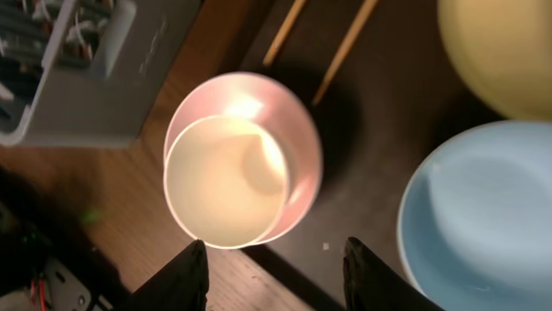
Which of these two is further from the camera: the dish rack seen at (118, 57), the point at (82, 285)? point at (82, 285)
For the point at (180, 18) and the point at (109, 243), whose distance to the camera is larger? point at (109, 243)
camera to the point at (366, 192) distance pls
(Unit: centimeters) 22.4
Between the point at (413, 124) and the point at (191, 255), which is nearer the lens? point at (191, 255)
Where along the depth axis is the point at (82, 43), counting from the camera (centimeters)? 26.5
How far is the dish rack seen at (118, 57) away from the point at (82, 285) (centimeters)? 23.0
